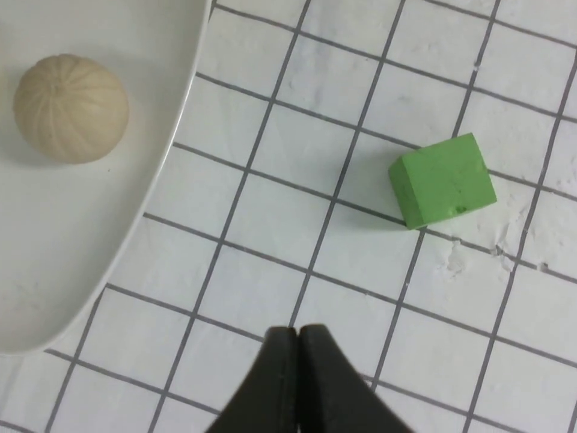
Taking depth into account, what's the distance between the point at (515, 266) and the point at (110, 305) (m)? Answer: Looks like 0.211 m.
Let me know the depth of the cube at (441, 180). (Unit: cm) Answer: Roughly 25.5 cm from the viewpoint.
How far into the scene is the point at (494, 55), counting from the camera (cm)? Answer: The depth is 30.5 cm.
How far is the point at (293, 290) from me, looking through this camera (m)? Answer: Approximately 0.283 m.
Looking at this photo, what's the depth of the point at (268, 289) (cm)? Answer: It's roughly 28.3 cm from the lens.
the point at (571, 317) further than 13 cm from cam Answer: yes
